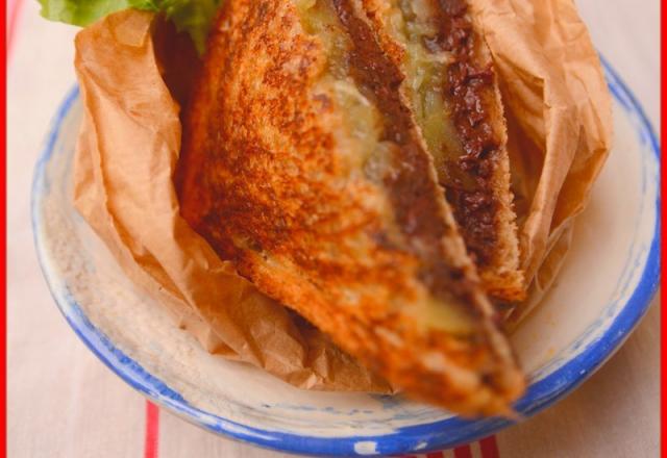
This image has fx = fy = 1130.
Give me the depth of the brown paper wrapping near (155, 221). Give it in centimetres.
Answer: 29.2 centimetres.
